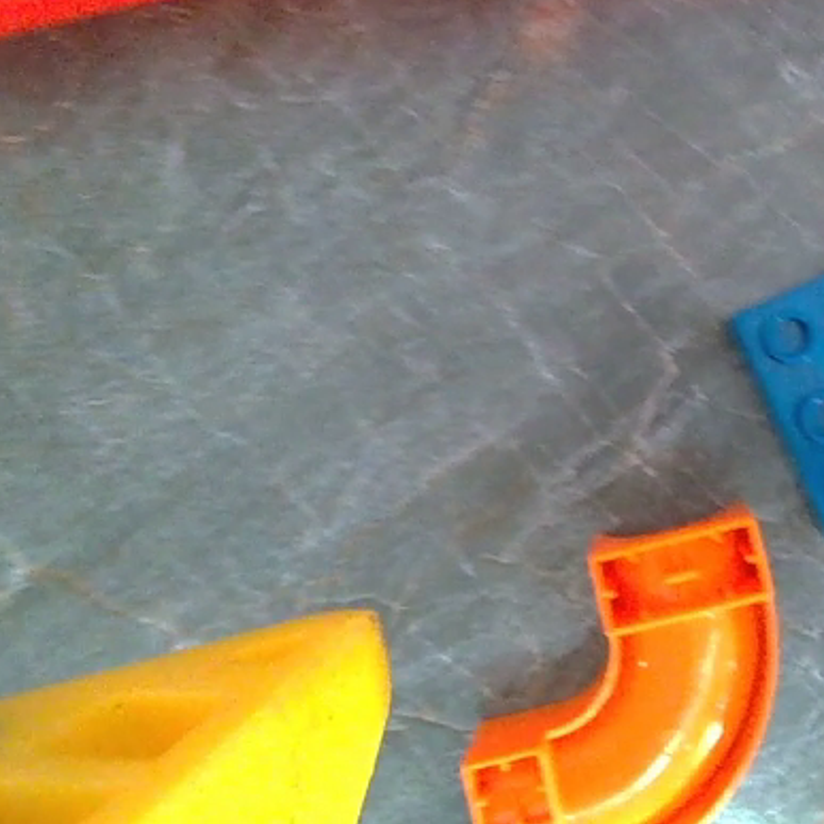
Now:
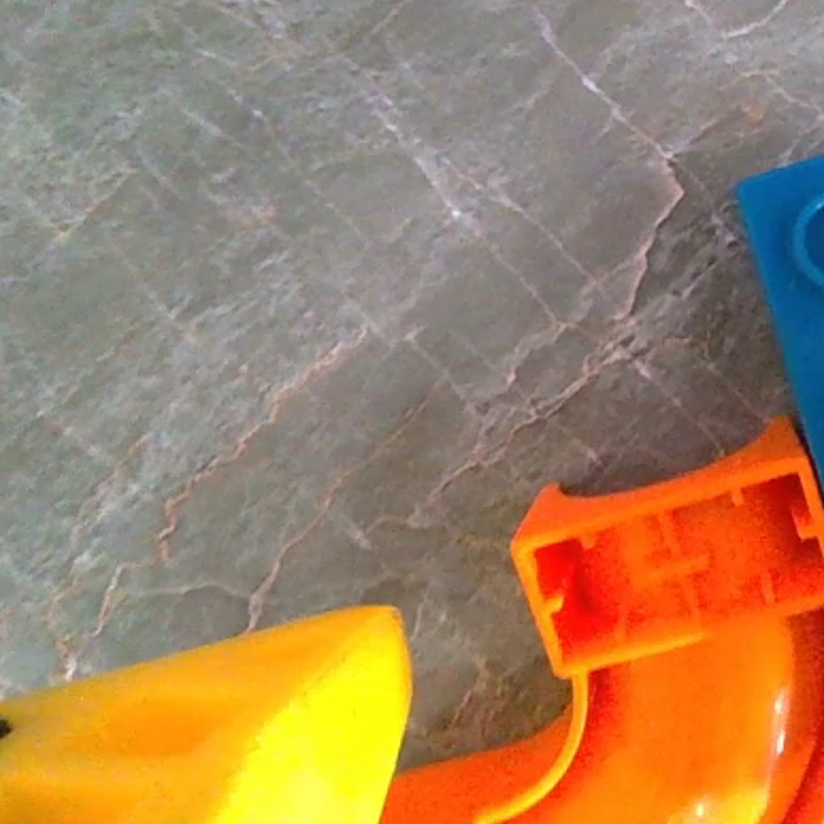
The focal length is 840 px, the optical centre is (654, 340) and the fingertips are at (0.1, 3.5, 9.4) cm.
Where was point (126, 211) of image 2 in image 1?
[348, 362]
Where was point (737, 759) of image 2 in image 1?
[705, 698]
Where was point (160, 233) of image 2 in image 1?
[367, 376]
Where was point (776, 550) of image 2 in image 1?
[733, 569]
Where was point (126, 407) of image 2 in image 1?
[330, 480]
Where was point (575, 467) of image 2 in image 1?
[606, 528]
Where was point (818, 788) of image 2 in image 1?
[752, 723]
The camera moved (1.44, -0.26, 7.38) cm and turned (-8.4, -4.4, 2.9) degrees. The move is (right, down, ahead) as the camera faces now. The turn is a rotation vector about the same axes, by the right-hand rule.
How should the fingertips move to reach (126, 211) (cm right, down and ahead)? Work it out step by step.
Same point in image 1: (348, 362)
Lens distortion: small
Without the rotation = (348, 362) rotated by (8.4, 4.4, -2.9) degrees = (416, 253)
Disparity in x = 416 - 126 = 290 px
Pixels from centre = 416 - 654 = -238 px
Depth = (focal length × move right - pixels from centre × move ahead) / disparity = (840 × 1.44 - (-238) × 7.38) / 290 = (1209.6 - (-1756.44)) / 290 = 2966.04 / 290 = 10.2 cm
Right of the camera = (x - centre x) × depth / focal length = (126 - 654) × 10.2 / 840 = -6.4 cm
Down from the camera = (y - centre y) × depth / focal length = (211 - 340) × 10.2 / 840 = -1.6 cm
From the fingertips = (right, down, depth) - fingertips = (-6.4, -1.6, 10.2) - (0.1, 3.5, 9.4) = (-6.5, -5.1, 0.8) cm
Would closing now pinch that exact spot? no
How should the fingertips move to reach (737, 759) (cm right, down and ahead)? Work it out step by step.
Same point in image 1: (705, 698)
Lens distortion: small
Without the rotation = (705, 698) rotated by (8.4, 4.4, -2.9) degrees = (780, 558)
Disparity in y = 558 - 759 = -201 px
Pixels from centre = 558 - 340 = 218 px
Depth = (focal length × move down - pixels from centre × move ahead) / disparity = (840 × (-0.26) - 218 × 7.38) / (-201) = (-218.4 - 1608.84) / (-201) = -1827.24 / (-201) = 9.1 cm
Right of the camera = (x - centre x) × depth / focal length = (737 - 654) × 9.1 / 840 = 0.9 cm
Down from the camera = (y - centre y) × depth / focal length = (759 - 340) × 9.1 / 840 = 4.5 cm
From the fingertips = (right, down, depth) - fingertips = (0.9, 4.5, 9.1) - (0.1, 3.5, 9.4) = (0.8, 1.0, -0.3) cm
Would closing now pinch that exact spot? yes
